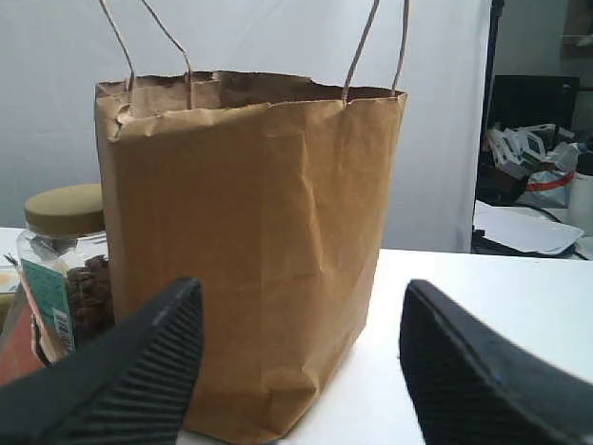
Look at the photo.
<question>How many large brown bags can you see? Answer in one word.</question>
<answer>One</answer>
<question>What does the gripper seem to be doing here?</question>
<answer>It seems to be approaching the brown paper bag, perhaps to handle it or put something in it.</answer>
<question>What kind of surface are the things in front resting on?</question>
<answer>A white tabletop</answer>
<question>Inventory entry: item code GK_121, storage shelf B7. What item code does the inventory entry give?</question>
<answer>The item code is GK_121.</answer>
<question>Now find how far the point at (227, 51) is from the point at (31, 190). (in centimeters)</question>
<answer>54.4</answer>
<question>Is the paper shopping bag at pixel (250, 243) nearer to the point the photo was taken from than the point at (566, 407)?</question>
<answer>No.</answer>
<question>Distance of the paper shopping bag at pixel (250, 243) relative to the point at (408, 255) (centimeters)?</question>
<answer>43.3</answer>
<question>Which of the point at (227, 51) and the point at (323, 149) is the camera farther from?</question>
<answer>point at (227, 51)</answer>
